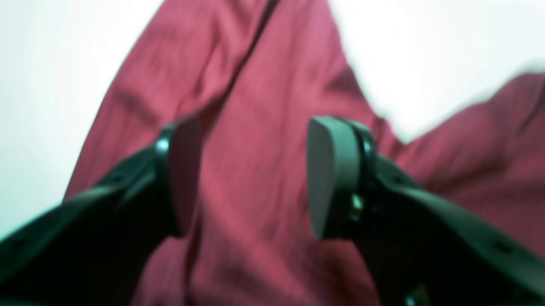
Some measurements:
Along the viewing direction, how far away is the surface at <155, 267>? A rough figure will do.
~17 cm
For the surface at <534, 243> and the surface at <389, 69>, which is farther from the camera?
the surface at <389, 69>
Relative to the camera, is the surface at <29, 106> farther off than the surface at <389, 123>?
yes
